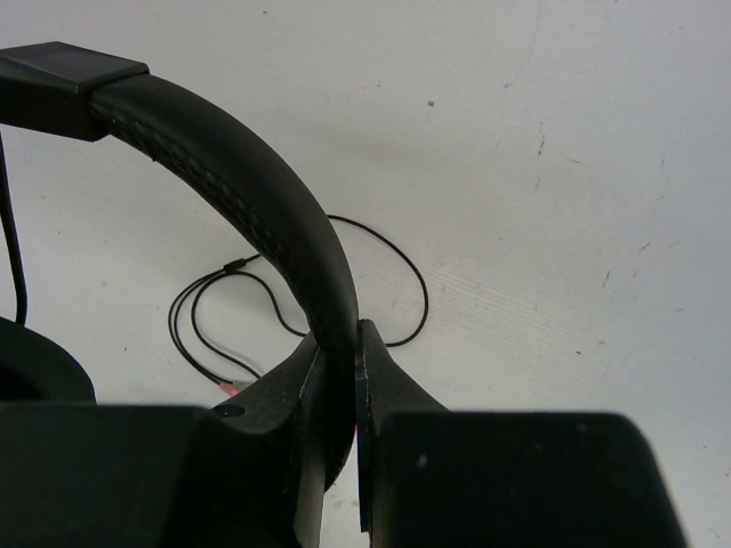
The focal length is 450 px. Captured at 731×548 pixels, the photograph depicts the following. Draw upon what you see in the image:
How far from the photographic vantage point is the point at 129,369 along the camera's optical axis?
442 mm

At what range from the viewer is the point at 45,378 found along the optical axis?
0.564ft

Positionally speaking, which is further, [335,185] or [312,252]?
[335,185]

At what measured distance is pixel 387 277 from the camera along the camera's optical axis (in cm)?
41.8

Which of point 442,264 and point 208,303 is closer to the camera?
point 442,264

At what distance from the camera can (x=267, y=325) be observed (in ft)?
1.404

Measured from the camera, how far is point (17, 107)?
8.4 centimetres

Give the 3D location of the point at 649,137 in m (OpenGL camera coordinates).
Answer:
(0.257, 0.130, -0.400)

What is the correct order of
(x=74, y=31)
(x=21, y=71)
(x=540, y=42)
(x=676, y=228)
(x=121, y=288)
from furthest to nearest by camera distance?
(x=74, y=31) > (x=121, y=288) > (x=540, y=42) > (x=676, y=228) > (x=21, y=71)

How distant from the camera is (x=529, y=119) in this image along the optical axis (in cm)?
41.8

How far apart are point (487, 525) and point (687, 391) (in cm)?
43.4

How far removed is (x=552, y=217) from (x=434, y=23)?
0.746 feet

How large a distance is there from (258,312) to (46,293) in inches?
9.34

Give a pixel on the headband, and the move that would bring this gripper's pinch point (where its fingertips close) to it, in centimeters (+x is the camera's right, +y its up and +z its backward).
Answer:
[257,211], offset (-1.6, 3.1, 5.7)

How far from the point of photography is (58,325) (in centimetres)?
46.0

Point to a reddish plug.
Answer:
(229, 391)

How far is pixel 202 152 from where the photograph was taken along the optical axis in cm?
8.8

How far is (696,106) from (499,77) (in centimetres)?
17.6

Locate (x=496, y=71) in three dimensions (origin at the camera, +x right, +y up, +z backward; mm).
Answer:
(126, 202, -429)
